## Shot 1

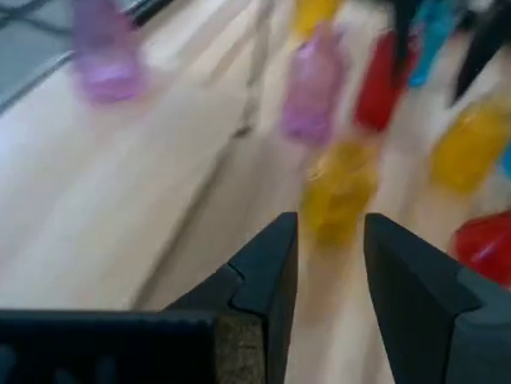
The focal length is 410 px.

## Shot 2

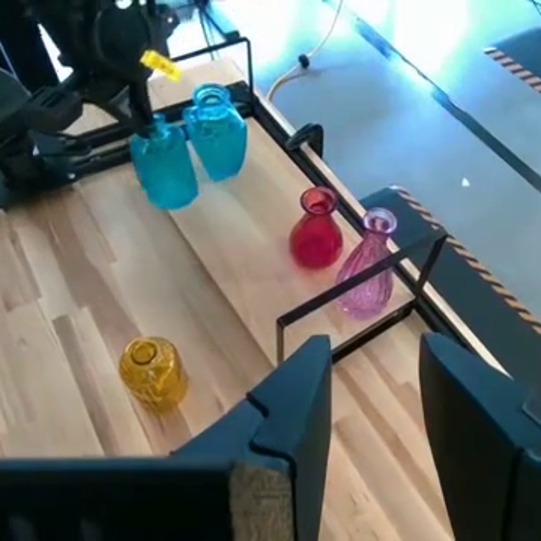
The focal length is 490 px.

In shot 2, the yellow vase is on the left.
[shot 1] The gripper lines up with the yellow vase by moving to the right.
